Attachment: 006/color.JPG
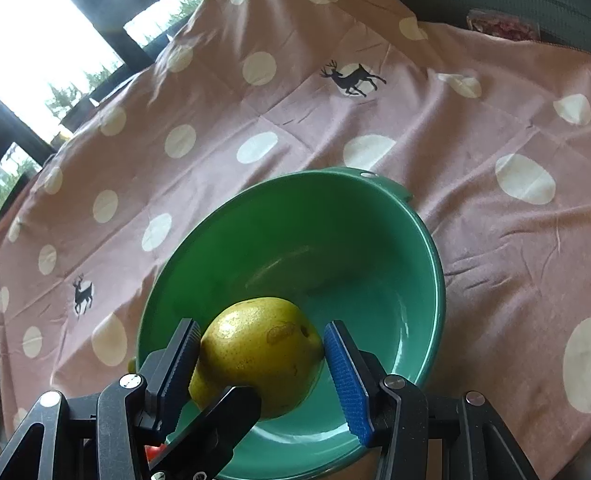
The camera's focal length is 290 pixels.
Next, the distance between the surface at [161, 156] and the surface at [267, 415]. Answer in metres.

0.509

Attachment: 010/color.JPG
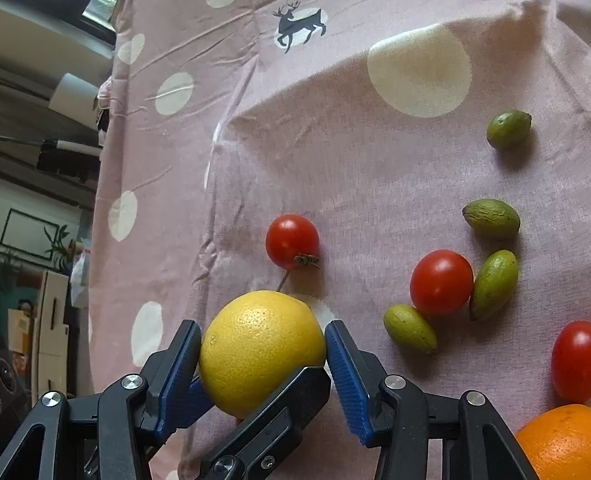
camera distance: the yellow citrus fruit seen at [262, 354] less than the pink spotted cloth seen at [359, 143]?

Yes.

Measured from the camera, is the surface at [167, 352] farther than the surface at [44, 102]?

No.

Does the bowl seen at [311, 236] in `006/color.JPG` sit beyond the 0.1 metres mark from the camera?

Yes.

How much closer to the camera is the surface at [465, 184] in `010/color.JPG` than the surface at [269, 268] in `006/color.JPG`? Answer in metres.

0.123

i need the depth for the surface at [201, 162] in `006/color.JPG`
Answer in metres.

0.451

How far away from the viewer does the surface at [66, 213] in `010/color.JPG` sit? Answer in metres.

1.777

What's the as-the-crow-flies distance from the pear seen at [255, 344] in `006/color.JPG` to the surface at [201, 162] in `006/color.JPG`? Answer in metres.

0.413

